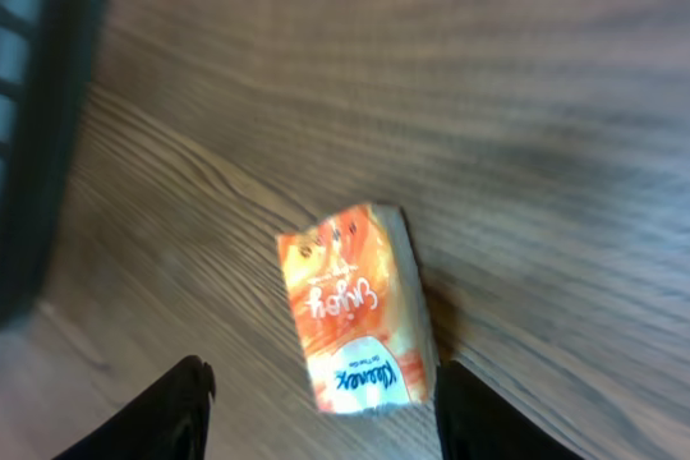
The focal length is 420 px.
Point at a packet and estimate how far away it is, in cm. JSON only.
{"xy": [345, 261], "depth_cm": 16.0}
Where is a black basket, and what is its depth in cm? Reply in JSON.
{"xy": [10, 46], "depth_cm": 23.5}
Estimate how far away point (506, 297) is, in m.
0.159
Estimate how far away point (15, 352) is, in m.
0.337
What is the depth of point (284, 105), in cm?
20.8
